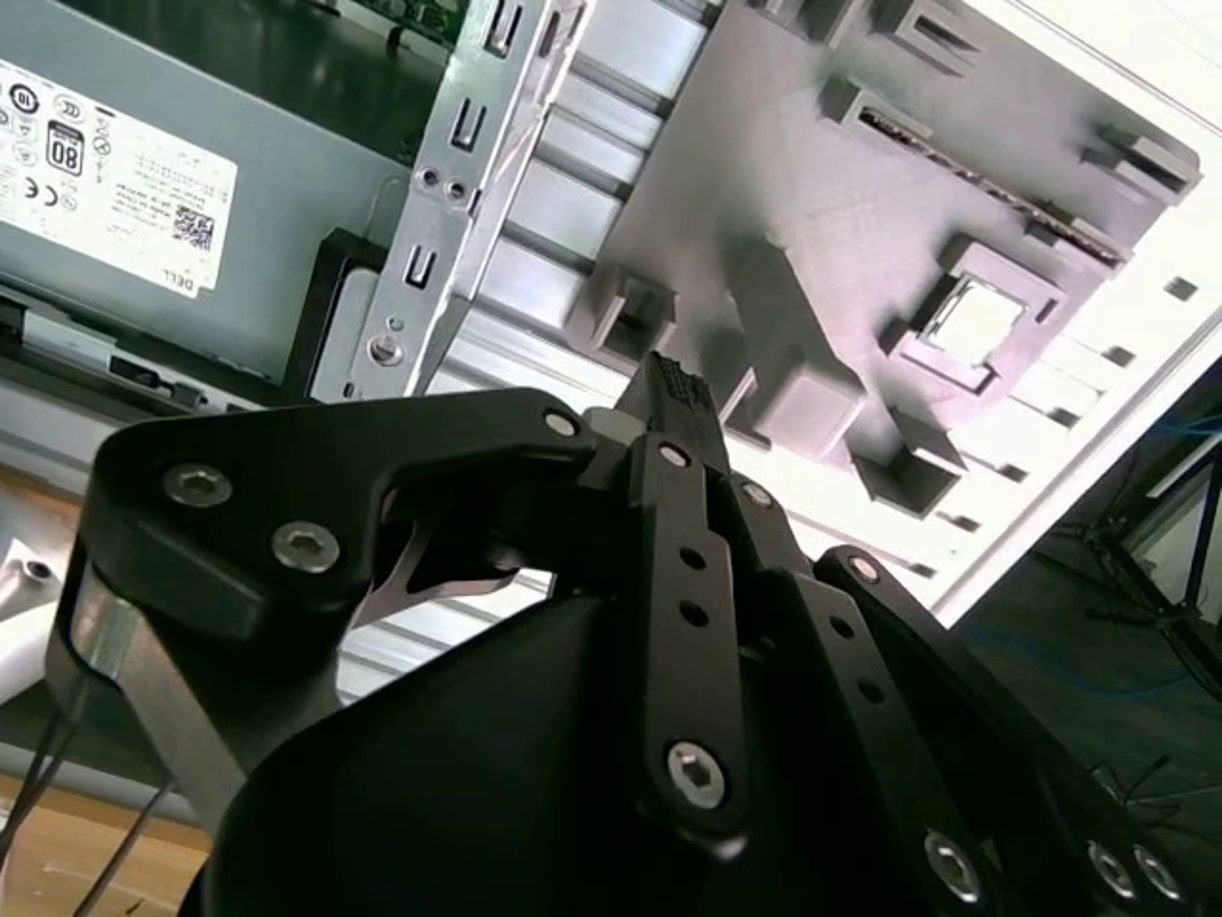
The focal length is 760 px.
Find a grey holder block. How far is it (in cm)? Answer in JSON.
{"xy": [927, 467], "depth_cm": 39.2}
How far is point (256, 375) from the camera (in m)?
0.225
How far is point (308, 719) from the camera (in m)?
0.072
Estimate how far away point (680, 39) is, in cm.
31.5
